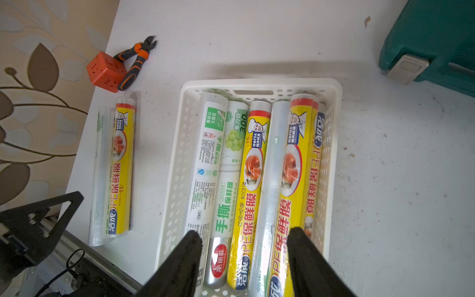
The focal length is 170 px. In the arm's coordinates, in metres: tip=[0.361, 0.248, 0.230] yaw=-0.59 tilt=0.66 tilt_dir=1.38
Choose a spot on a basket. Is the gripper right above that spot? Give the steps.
Basket: pixel (243, 90)
Spot straight below the gripper: (273, 196)
Error right in the image ≈ -0.043 m
Error up in the image ≈ 0.159 m
Image right, in the arm's axes = (cos(yaw), sin(yaw)) = (cos(-0.59), sin(-0.59)) = (0.831, -0.556)
Image up, in the arm's axes = (-sin(yaw), cos(yaw)) = (0.556, 0.831)
Move = error right * image right + error up * image up = -0.043 * (0.831, -0.556) + 0.159 * (0.556, 0.831) = (0.053, 0.156) m
Goal = tip + move = (0.361, 0.248) + (0.053, 0.156) = (0.414, 0.404) m
Length of the move = sqrt(0.053^2 + 0.156^2) = 0.165 m
Lined up (within 0.02 m)? 0.165 >= 0.02, so no
